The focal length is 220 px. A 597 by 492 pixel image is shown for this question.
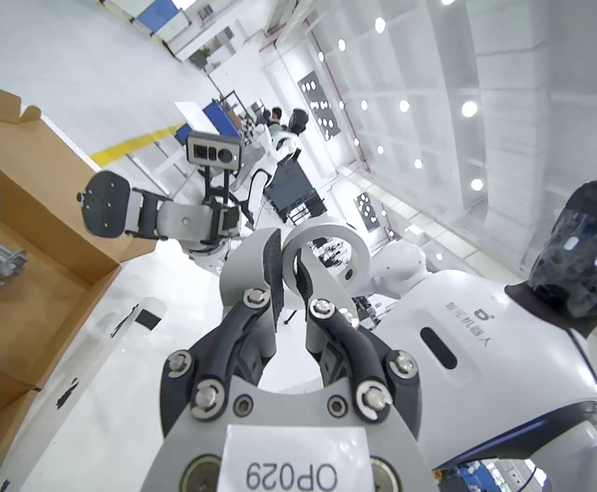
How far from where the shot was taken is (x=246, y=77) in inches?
228.77

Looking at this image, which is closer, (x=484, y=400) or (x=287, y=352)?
(x=484, y=400)

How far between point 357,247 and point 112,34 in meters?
4.83

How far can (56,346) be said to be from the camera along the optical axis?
0.776ft

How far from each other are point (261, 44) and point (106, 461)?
7.83 m

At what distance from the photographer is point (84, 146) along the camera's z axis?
1.42 m

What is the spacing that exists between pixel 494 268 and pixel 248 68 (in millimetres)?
7372

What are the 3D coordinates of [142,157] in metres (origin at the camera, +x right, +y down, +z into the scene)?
(-1.365, -0.870, 2.000)

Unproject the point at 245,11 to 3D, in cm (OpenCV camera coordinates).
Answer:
(-105.2, -560.9, 484.3)

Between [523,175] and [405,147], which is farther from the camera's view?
[405,147]

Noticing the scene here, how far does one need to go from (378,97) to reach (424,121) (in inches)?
57.83

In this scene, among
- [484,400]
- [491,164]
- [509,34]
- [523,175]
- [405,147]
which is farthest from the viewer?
[405,147]

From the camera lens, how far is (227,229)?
241mm

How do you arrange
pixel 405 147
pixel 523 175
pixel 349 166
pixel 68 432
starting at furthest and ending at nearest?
1. pixel 349 166
2. pixel 405 147
3. pixel 523 175
4. pixel 68 432

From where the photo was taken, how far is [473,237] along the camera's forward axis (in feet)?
14.27

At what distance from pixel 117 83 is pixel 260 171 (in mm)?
1860

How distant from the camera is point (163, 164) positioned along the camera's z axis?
193.7 cm

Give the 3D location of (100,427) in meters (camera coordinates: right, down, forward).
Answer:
(-0.244, 0.226, 0.260)

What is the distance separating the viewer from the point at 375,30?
3.76 metres

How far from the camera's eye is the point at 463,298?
14.83 inches

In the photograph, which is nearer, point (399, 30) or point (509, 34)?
point (509, 34)

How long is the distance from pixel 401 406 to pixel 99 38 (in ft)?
14.02

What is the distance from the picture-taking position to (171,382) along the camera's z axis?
66 millimetres
